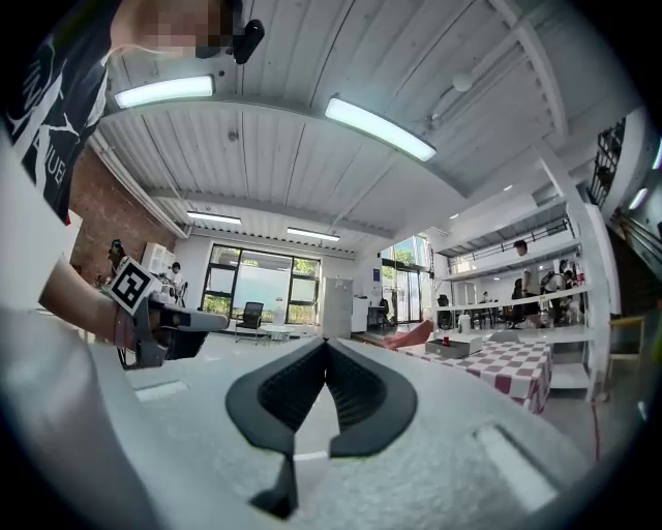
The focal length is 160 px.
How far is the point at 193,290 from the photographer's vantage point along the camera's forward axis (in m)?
3.694

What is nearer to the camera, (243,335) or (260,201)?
(260,201)

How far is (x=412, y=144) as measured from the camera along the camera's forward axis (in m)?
1.225

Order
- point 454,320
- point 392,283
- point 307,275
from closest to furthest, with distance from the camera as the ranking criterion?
point 454,320, point 307,275, point 392,283

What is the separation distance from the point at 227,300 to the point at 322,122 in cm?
488.6

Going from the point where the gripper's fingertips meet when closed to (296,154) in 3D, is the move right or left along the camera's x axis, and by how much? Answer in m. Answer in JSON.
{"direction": "left", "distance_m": 0.409}

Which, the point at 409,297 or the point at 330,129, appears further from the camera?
the point at 409,297

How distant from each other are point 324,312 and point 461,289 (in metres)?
8.526

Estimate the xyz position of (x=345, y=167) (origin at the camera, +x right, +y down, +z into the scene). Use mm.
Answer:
(264, -1343, 2017)

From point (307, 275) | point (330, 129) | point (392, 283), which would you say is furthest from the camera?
point (392, 283)

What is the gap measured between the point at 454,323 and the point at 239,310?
17.063 feet

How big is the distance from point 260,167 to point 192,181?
1.440 metres

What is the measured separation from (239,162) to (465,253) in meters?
3.823

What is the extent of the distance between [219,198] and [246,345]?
3.152 metres

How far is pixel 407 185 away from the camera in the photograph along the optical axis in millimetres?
2234

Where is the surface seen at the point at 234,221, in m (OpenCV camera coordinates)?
(-1.924, -0.837, 2.898)

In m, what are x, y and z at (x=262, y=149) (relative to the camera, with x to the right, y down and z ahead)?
(-0.865, -1.486, 1.725)

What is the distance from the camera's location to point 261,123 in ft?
4.485

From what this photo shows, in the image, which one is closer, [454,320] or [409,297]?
[454,320]

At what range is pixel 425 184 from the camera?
7.020 ft

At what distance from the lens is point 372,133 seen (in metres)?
1.186

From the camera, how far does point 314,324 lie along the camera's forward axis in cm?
449.2

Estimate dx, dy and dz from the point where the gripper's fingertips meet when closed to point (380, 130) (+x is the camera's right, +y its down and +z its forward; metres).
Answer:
(0.492, -1.255, 1.044)

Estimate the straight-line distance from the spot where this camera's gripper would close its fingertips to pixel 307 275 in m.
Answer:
5.147

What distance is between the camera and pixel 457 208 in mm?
2225

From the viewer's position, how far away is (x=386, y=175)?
2.088 meters

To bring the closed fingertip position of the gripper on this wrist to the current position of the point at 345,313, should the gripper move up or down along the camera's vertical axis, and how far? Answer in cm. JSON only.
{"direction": "down", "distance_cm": 148.9}
